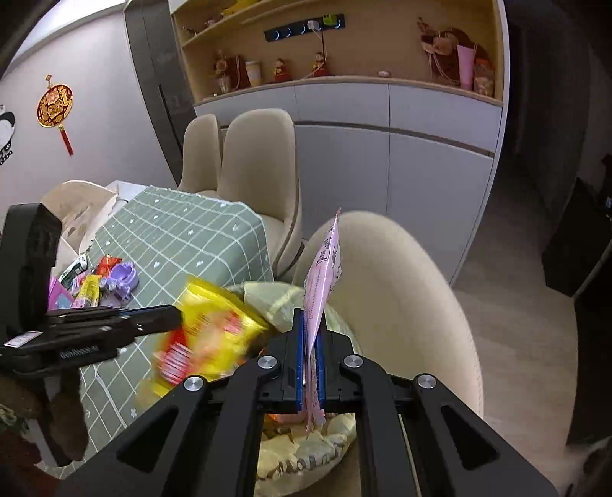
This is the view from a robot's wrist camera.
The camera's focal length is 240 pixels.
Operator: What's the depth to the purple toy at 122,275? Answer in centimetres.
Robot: 35.2 centimetres
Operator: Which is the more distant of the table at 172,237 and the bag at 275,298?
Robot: the table
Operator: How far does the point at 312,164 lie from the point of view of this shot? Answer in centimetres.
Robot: 109.1 centimetres
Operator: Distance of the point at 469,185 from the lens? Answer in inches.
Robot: 28.2 inches
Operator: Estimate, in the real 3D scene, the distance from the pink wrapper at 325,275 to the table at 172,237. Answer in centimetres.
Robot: 45.2 centimetres
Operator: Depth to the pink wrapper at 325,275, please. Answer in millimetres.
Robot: 107 millimetres
